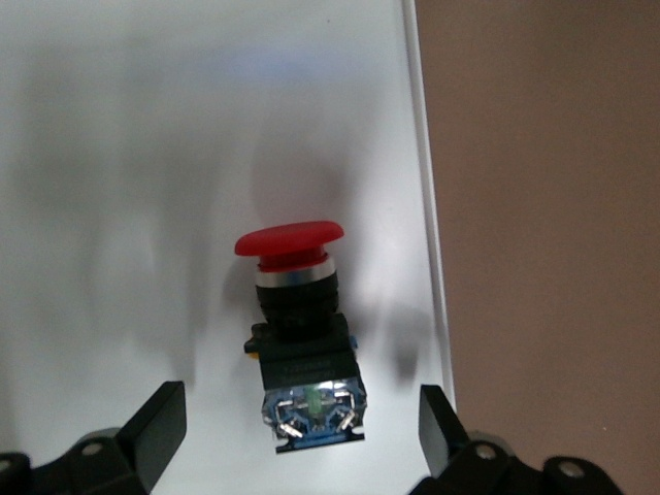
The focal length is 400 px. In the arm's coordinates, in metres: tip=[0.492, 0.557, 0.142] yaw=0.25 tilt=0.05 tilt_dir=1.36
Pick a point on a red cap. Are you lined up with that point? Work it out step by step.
Red cap: pixel (290, 240)
Going straight down, the gripper lands at: (306, 394)
Offset right in the picture ≈ -0.004 m
Offset up in the picture ≈ 0.064 m
Picture right, in the arm's axes = (cos(yaw), sin(yaw)) = (cos(0.25), sin(0.25)) = (0.969, 0.247)
Picture up, in the arm's axes = (-sin(yaw), cos(yaw)) = (-0.247, 0.969)
Move = offset right × picture right + offset up × picture up = -0.004 × (0.969, 0.247) + 0.064 × (-0.247, 0.969) = (-0.020, 0.061) m
Goal = tip + move = (0.492, 0.557) + (-0.020, 0.061) = (0.472, 0.618) m
Distance to move = √((-0.020)² + 0.061²) = 0.064 m
Lined up (within 0.02 m)? 0.064 ≥ 0.02, so no
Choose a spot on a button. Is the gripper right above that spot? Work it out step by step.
Button: pixel (299, 330)
Going straight down, the gripper lands at: (306, 394)
Offset right in the picture ≈ -0.001 m
Offset up in the picture ≈ 0.031 m
Picture right, in the arm's axes = (cos(yaw), sin(yaw)) = (cos(0.25), sin(0.25)) = (0.969, 0.247)
Picture up, in the arm's axes = (-sin(yaw), cos(yaw)) = (-0.247, 0.969)
Move = offset right × picture right + offset up × picture up = -0.001 × (0.969, 0.247) + 0.031 × (-0.247, 0.969) = (-0.009, 0.030) m
Goal = tip + move = (0.492, 0.557) + (-0.009, 0.030) = (0.483, 0.587) m
Distance to move = √((-0.009)² + 0.030²) = 0.031 m
Lined up (within 0.02 m)? 0.031 ≥ 0.02, so no
